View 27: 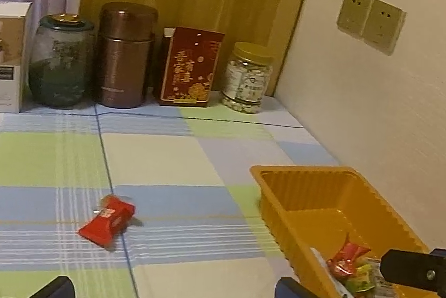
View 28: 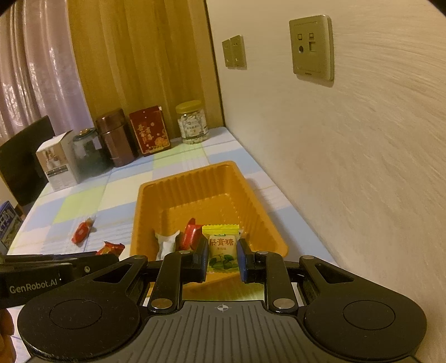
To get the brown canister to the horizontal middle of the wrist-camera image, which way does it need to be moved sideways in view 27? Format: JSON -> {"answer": "right"}
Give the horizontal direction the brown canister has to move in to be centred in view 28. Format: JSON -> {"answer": "right"}
